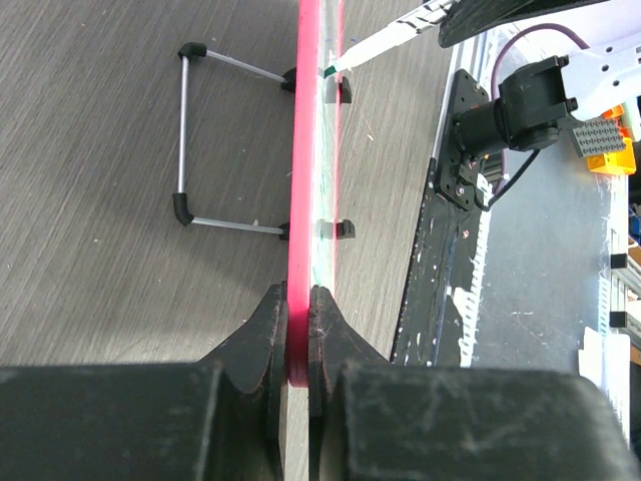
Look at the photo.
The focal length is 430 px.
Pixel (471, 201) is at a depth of 0.57 metres.
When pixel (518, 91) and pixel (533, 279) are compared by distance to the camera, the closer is pixel (518, 91).
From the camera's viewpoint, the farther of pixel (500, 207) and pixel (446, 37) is pixel (500, 207).
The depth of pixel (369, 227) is 0.47 metres.
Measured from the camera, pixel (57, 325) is 0.28 metres away.
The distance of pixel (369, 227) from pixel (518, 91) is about 0.23 metres.
